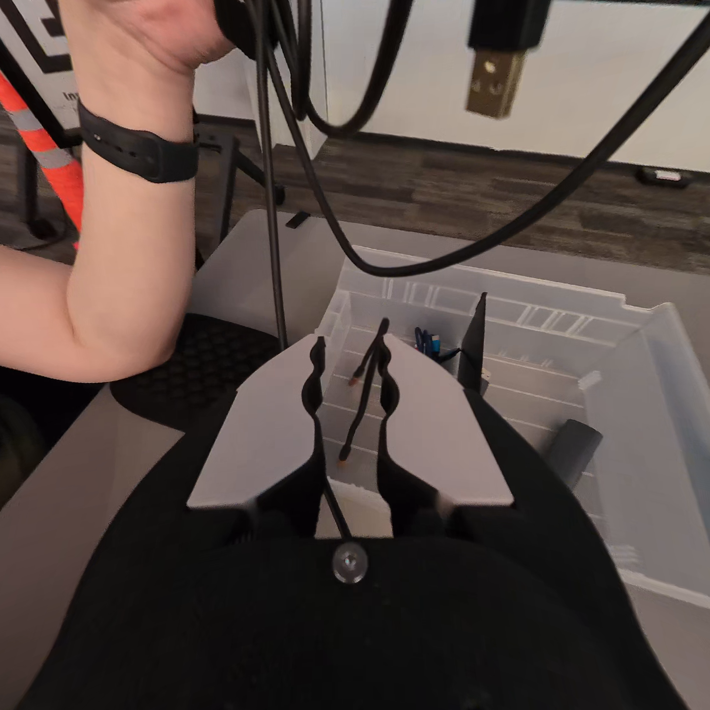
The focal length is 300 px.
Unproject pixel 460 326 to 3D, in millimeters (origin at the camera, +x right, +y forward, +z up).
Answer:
(114, 322, 31)

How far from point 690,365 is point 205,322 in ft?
1.430

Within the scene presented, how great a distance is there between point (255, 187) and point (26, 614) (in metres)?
2.159

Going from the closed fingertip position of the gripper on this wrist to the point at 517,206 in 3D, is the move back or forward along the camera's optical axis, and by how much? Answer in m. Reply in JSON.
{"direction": "forward", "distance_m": 1.703}

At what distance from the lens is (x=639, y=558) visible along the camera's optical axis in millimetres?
213

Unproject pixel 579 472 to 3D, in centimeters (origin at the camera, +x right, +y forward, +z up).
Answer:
(19.1, 25.3, -10.0)

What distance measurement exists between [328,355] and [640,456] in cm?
27.2

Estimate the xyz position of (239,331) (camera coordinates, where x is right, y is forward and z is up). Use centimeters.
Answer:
(-13.1, 33.8, 2.6)

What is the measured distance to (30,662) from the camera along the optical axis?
20.1cm

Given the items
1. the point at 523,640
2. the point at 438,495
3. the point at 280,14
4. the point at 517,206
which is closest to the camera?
the point at 523,640

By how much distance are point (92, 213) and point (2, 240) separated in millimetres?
2272

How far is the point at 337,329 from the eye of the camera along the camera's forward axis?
315 mm

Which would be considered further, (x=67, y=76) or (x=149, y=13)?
(x=67, y=76)

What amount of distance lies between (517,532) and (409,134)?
2.774m

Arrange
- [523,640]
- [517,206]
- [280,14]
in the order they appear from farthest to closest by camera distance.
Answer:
[517,206] → [280,14] → [523,640]

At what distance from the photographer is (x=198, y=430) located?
0.264ft

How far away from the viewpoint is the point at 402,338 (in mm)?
354

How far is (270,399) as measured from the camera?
0.091m

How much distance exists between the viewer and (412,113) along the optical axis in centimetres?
211.8

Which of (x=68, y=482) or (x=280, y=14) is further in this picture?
(x=68, y=482)

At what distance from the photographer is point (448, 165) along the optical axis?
7.003 feet

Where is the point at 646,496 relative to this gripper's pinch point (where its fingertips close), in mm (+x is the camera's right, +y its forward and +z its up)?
(216, 75, -111)

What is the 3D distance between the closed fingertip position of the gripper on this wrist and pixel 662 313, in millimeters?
277

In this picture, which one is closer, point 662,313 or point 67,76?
point 662,313

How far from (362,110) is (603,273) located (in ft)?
1.525

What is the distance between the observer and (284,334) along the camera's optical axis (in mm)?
188

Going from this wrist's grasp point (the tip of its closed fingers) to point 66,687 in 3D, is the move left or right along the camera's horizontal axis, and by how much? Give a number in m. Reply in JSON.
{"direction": "left", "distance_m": 0.038}
